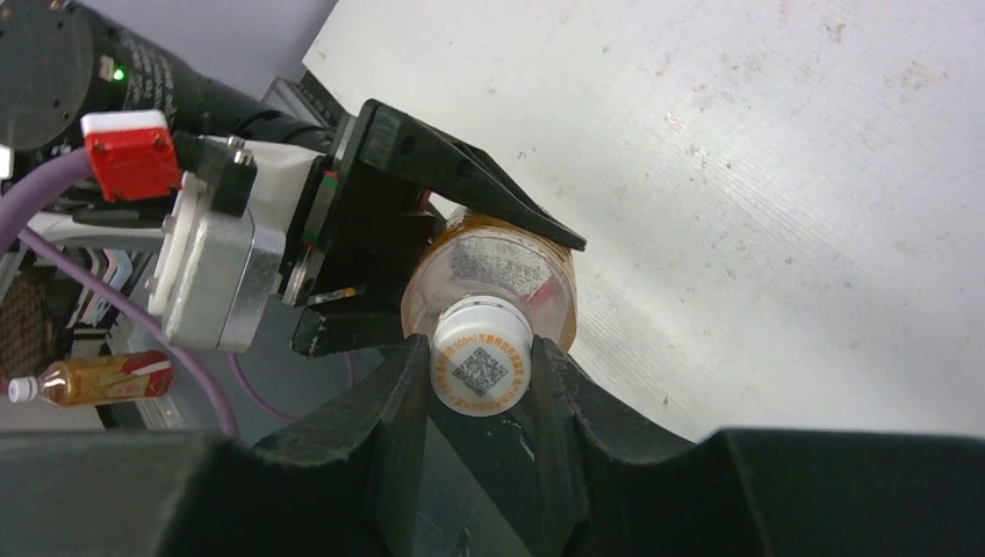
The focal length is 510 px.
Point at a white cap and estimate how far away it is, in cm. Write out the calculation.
Location: (483, 335)
Edges: (478, 416), (485, 297)
Size in pixels = √((485 - 478)² + (416 - 297)²) = 119 px
Real size ≈ 3.3 cm
Distance from the camera = focal length · real size / size in pixels = 510 · 3.3 / 119 = 14.1 cm
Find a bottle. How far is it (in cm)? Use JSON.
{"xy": [476, 306], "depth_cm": 14.0}
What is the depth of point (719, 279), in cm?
43.2
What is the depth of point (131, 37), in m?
0.180
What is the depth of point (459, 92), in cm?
56.9
